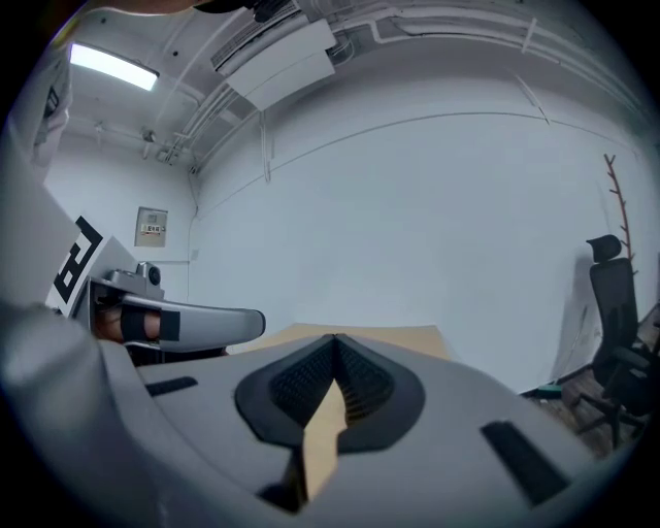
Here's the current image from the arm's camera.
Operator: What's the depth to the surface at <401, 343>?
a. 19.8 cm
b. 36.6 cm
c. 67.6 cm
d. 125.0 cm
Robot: c
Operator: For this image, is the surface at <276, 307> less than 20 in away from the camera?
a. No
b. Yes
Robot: a
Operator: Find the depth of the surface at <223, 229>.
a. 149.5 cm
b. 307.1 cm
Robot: a
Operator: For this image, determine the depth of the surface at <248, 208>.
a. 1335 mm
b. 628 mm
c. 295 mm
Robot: a
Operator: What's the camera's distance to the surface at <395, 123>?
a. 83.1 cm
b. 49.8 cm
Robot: a
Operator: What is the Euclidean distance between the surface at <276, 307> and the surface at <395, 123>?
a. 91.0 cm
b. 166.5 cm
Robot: b
